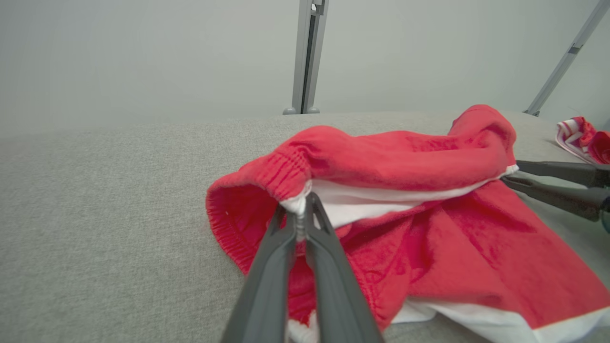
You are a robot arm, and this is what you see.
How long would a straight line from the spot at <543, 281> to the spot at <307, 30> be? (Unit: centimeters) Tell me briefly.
Roughly 62.8cm in a straight line.
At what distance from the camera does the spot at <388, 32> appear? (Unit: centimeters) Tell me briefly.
It's roughly 61.8cm from the lens.
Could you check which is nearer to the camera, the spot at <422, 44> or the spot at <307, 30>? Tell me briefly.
Looks like the spot at <307, 30>.
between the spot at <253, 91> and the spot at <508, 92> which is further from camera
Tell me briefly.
The spot at <508, 92> is deeper.
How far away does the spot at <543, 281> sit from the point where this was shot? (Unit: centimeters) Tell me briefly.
Maybe 13.8cm.
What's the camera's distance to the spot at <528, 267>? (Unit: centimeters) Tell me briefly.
Somewhere near 14.5cm.
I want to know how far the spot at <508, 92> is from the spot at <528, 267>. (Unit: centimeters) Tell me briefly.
Around 106.2cm.
